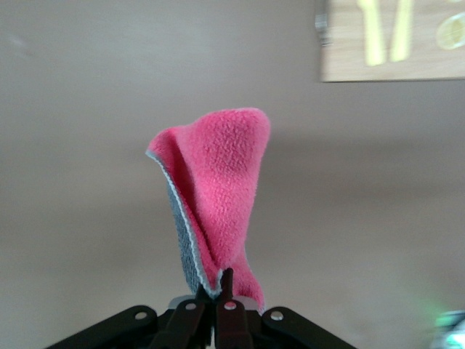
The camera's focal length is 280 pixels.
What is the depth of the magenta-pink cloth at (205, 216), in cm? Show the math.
Real size: about 8.5 cm
Opposite edges: (203, 287), (209, 114)
Apparent size = sqrt((209 - 203)^2 + (287 - 114)^2) = 173 px
Distance = focal length * real size / apparent size = 280 * 8.5 / 173 = 13.8 cm
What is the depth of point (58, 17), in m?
0.445
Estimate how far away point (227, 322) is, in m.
0.103
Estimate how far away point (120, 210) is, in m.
0.558
